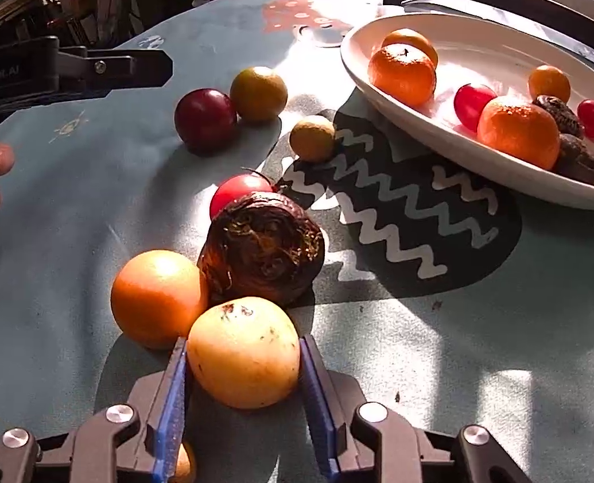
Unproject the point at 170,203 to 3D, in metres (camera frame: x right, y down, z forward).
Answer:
(-0.070, -0.022, 0.186)

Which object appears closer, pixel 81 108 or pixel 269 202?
pixel 269 202

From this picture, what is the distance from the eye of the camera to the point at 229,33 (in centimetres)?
34.7

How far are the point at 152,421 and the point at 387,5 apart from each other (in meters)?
0.48

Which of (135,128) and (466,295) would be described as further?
(135,128)

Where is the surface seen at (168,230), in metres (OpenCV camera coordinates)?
(-0.066, -0.006, 0.173)

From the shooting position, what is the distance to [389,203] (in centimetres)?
17.1

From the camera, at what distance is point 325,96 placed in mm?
237

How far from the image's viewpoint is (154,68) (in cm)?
13.8

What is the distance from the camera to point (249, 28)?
13.73 inches

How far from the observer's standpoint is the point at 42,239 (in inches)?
7.10

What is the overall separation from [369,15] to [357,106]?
22.4 centimetres

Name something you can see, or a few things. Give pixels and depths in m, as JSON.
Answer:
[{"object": "yellow pear", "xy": [244, 352], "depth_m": 0.095}]

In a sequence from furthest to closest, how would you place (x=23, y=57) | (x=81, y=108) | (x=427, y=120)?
1. (x=81, y=108)
2. (x=427, y=120)
3. (x=23, y=57)

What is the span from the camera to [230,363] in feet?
0.31

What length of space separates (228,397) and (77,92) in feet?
0.42

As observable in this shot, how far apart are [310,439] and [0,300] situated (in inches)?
7.43

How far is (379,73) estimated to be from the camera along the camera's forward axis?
193 millimetres
